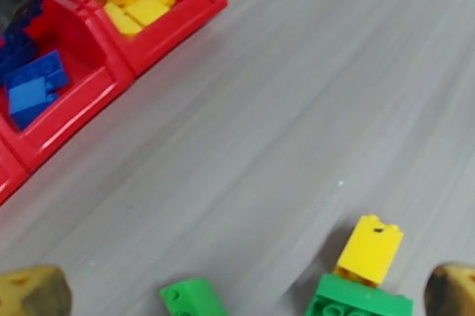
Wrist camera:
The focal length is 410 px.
Operator: If the blue brick located at (47,68) is the reference, is the yellow lego located at (367,256) farther from the camera or closer?
Robot: closer
Operator: The green brick located at (360,311) is staying where it is; to get the blue brick located at (47,68) there, must it go farther from the camera or closer to it?
Robot: closer
Operator: Which way, right or left, must a person slide the green brick located at (360,311) in this image to put it in line with the gripper?
Robot: left
